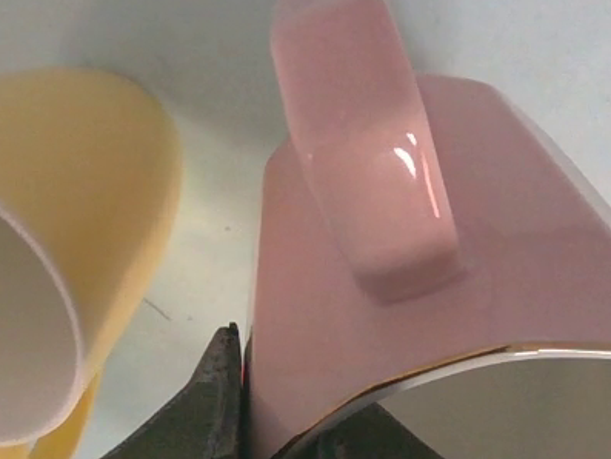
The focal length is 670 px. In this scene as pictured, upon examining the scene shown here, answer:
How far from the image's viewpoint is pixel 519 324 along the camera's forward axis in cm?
8.3

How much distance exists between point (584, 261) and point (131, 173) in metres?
0.122

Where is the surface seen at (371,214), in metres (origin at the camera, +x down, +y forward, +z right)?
(-0.002, 0.079, 0.008)

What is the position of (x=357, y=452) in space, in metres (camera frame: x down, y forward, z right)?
(0.027, 0.080, 0.006)

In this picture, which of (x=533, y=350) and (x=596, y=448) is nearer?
(x=533, y=350)

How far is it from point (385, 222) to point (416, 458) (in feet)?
0.095

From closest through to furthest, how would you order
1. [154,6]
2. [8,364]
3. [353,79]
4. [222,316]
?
[353,79], [8,364], [154,6], [222,316]

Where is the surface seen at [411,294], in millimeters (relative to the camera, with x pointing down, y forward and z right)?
(9, 86, 14)

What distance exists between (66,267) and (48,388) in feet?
0.145

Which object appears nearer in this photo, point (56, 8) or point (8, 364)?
point (8, 364)

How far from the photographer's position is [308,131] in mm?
75

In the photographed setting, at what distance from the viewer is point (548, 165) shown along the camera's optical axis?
11.0cm

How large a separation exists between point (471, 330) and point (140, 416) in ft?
0.805

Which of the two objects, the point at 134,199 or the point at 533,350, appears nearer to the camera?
the point at 533,350

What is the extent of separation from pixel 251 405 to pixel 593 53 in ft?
0.509

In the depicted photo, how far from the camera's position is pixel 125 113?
19.2 cm

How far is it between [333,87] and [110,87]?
14.3 cm

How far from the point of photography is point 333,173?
2.98 inches

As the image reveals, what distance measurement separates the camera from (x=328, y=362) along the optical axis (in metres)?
0.086

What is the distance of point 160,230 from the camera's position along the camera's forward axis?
19.8 cm

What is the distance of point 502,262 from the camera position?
90mm

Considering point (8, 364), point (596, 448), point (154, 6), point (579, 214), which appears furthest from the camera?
point (154, 6)

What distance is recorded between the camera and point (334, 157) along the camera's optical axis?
75 millimetres
